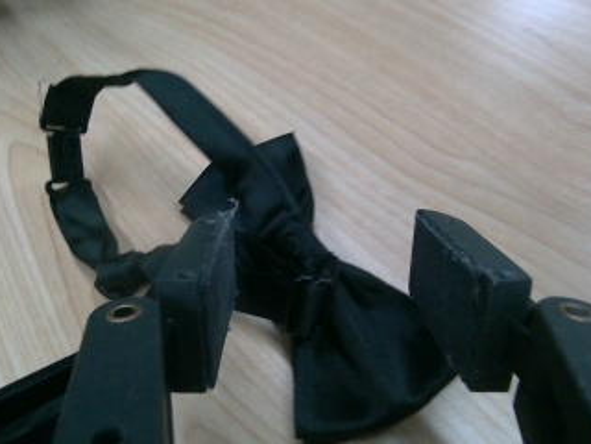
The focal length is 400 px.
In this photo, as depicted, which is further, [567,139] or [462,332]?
[567,139]

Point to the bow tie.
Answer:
(309, 306)

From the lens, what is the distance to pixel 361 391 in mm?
98

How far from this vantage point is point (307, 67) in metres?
0.191

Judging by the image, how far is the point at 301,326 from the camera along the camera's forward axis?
0.340 ft

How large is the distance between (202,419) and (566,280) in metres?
0.113

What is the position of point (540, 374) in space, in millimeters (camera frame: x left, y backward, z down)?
(-39, -64, 24)

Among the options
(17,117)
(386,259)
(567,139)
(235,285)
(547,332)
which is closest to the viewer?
(547,332)

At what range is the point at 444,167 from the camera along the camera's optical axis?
0.150 meters

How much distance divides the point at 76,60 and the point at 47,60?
0.017m

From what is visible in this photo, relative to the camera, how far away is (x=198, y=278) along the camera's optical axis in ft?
0.227

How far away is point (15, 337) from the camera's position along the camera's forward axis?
0.402 feet

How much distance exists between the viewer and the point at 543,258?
126mm

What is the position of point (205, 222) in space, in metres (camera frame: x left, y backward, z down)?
(0.021, -0.092, 0.000)

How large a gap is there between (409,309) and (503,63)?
141 millimetres

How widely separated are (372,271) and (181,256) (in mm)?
69

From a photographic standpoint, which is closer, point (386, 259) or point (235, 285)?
point (235, 285)

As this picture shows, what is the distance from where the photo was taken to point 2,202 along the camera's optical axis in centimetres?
15.5
